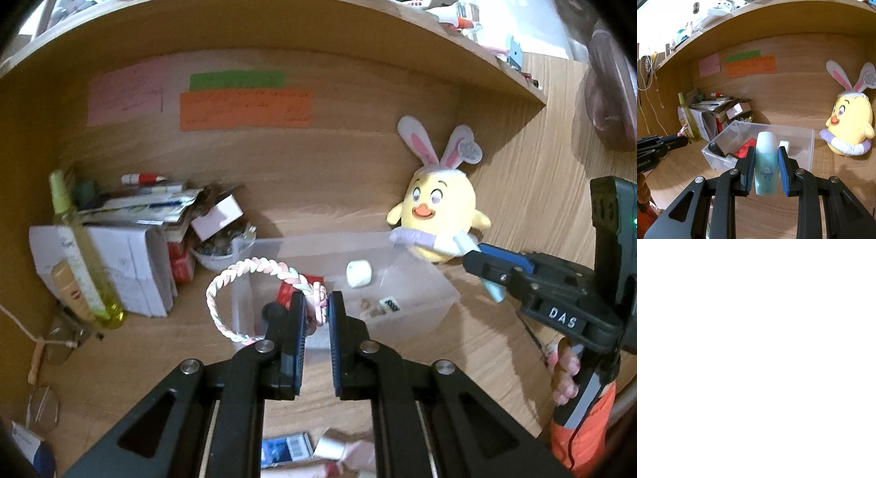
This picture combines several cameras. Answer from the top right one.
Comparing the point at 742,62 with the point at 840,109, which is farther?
the point at 742,62

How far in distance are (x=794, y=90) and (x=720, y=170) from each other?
1.141ft

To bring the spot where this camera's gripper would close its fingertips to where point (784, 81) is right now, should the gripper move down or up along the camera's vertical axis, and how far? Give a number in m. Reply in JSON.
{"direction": "up", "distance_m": 0.170}

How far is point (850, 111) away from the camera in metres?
0.199

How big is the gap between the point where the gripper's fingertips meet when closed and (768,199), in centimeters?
15.3

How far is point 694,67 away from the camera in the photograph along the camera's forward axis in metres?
0.494

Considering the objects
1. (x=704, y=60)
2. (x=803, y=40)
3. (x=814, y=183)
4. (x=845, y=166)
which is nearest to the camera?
(x=814, y=183)

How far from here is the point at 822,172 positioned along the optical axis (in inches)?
9.05

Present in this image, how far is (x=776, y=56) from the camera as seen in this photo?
0.333 m

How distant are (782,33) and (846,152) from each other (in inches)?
14.46

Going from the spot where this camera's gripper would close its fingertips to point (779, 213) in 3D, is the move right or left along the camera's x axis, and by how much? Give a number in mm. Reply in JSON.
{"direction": "right", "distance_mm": 31}

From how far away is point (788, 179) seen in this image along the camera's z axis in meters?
0.070

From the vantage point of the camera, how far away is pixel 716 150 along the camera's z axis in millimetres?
252

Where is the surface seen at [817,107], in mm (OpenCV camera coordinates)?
(213, -44, 355)

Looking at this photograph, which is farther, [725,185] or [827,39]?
[827,39]

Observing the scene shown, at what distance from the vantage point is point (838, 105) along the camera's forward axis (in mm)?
242

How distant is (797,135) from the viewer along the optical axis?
304 millimetres

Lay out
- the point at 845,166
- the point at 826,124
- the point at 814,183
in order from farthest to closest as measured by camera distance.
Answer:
the point at 826,124
the point at 845,166
the point at 814,183

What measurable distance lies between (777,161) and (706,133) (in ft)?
1.212

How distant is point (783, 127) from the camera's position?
0.313m

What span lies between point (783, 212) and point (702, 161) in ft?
0.968

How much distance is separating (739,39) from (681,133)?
31.2cm

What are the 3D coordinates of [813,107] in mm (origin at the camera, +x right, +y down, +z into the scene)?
(199, -44, 363)

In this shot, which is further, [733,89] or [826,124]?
[733,89]

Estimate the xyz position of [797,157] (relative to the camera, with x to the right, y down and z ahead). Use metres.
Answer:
(0.116, 0.109, 0.295)

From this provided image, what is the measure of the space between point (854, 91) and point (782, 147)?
0.266 meters

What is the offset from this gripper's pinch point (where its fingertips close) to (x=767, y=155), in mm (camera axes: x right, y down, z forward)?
(0, -3, -17)
